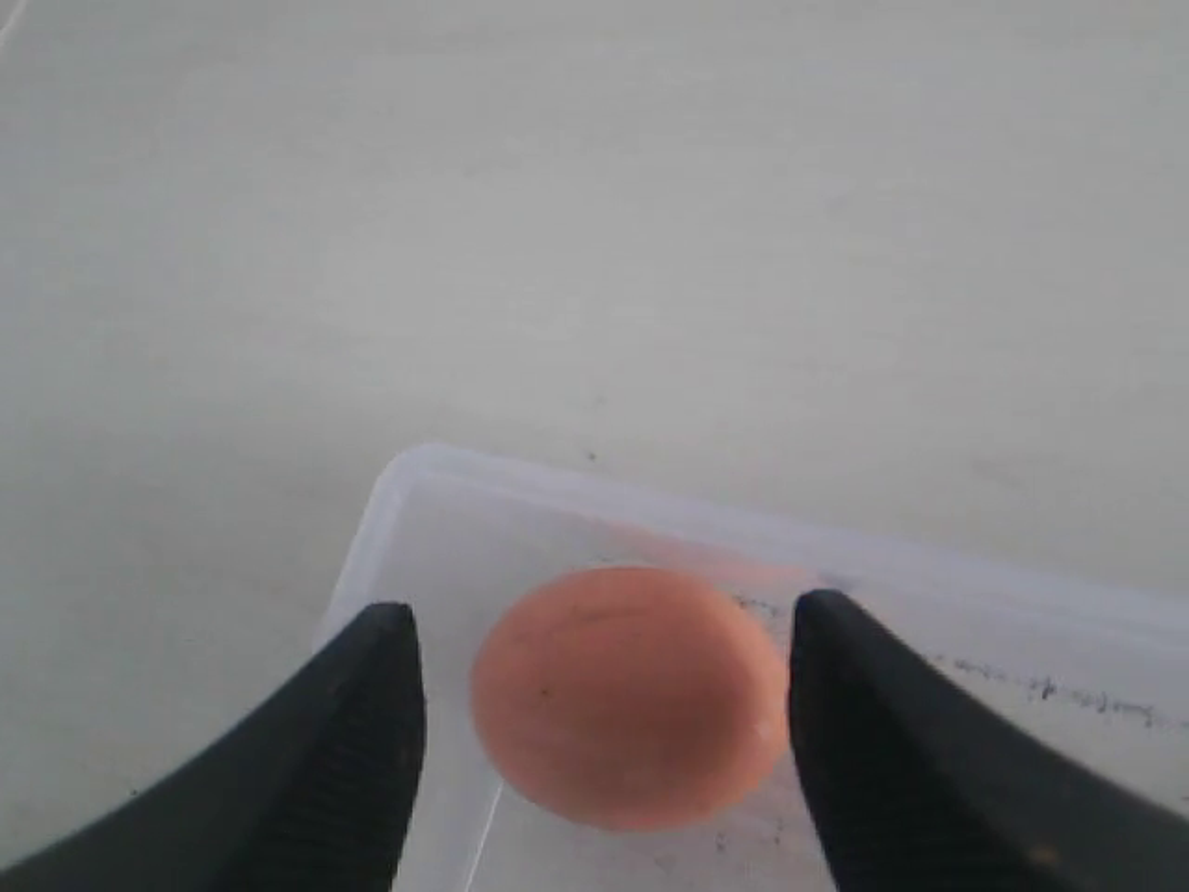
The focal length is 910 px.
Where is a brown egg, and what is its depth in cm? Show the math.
Pixel: (628, 692)
Endpoints: (630, 567), (630, 829)
Size in the image = 829 - 567 = 262 px
Actual size ~ 4.1 cm
Depth = focal length * actual size / size in the image = 910 * 4.1 / 262 = 14.2 cm
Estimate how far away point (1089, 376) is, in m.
0.171
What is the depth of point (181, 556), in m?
0.271
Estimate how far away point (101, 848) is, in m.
0.067
